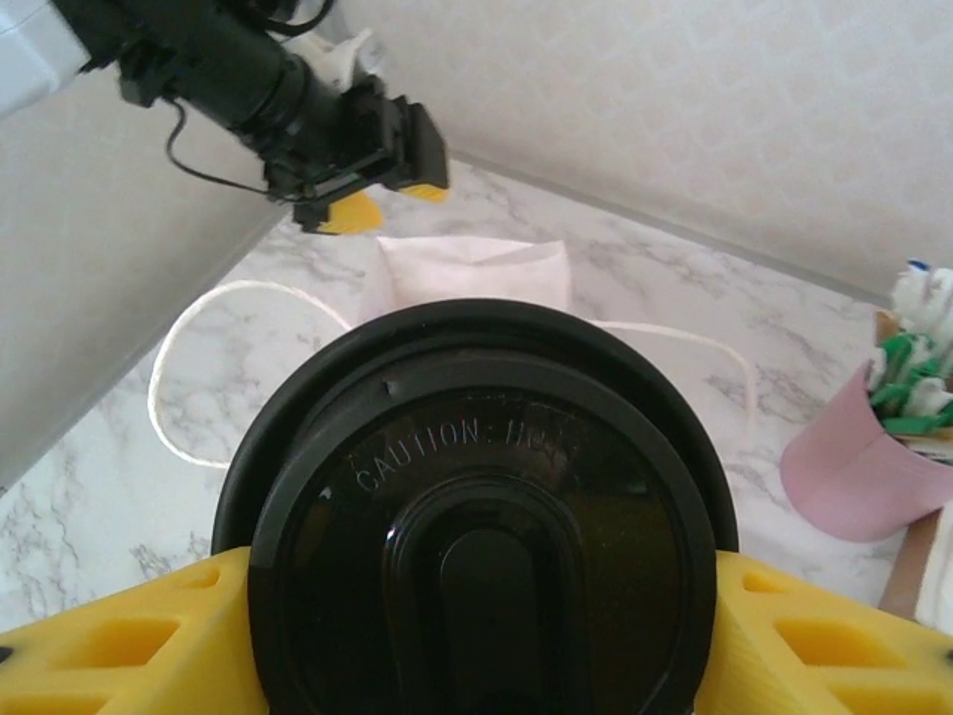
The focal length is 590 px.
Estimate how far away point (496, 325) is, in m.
0.09
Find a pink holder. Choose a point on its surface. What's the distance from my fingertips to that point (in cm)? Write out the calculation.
Where the fingertips would meet: pixel (479, 585), depth ~ 9.3 cm
Pink holder: pixel (852, 480), depth ~ 43.0 cm
Forward = object depth - fingertip depth = 43.0 - 9.3 = 33.7 cm
Right of the fingertips ~ 27.7 cm
Down from the fingertips ~ 5.2 cm
Total distance = sqrt(forward**2 + right**2 + down**2) = sqrt(33.7**2 + 27.7**2 + 5.2**2) = 43.9 cm
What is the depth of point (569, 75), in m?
0.63
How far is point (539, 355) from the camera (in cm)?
8.9
